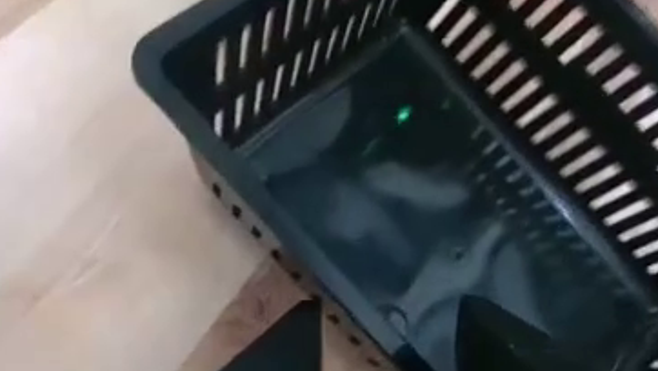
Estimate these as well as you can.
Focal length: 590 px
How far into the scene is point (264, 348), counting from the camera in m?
roughly 0.081 m
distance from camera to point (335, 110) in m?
roughly 0.172 m
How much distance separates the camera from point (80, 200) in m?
roughly 0.143 m
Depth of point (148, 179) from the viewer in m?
roughly 0.151 m
